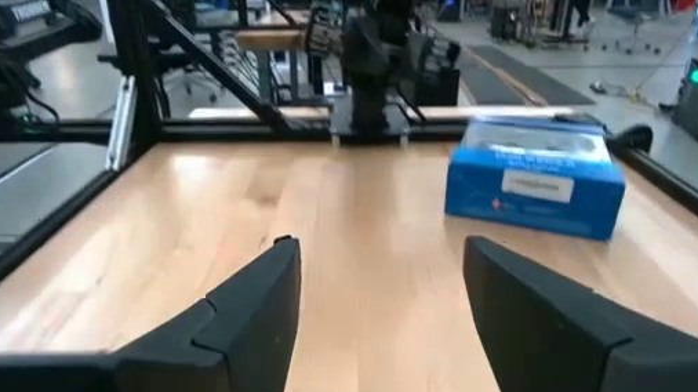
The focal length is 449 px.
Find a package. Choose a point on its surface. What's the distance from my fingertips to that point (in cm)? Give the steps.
Where the fingertips would meet: pixel (391, 260), depth: about 10.9 cm
Package: pixel (535, 181), depth: about 45.1 cm
Forward = object depth - fingertip depth = 45.1 - 10.9 = 34.2 cm
Right of the fingertips: about 18.0 cm
Down from the fingertips: about -2.1 cm
Straight-line distance = sqrt(forward^2 + right^2 + down^2) = sqrt(34.2^2 + 18.0^2 + (-2.1)^2) = 38.7 cm
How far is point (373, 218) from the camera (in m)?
0.491
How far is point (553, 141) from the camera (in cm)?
51.0
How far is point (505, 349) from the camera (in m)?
0.089
